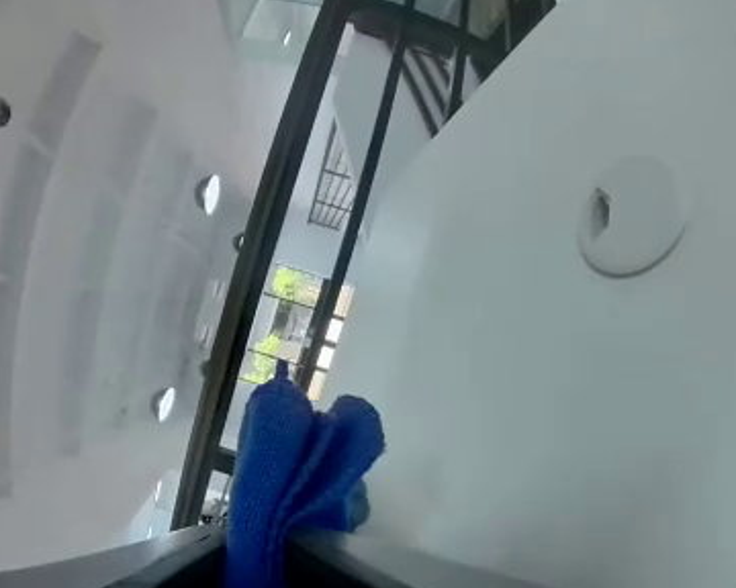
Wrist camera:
Prompt: i need the depth for the spot at pixel 246,286
Report lengths in metres. Just the number.
Response: 0.72

Prompt: Compared with the spot at pixel 411,148, is the spot at pixel 326,148 farther from the camera?
Response: Yes

Prompt: Depth-wise, the spot at pixel 272,166 or the spot at pixel 324,131: which comes first?
Response: spot at pixel 272,166

Prompt: Judging from the image, how far is the spot at pixel 195,458 from the spot at pixel 272,166? Report lengths in metres. Just the number.
Response: 0.78

Prompt: Less than 0.4 meters between the lens and the spot at pixel 195,458?
Response: No

Prompt: Is it more than 6 meters from the camera to the spot at pixel 411,141?
Response: No

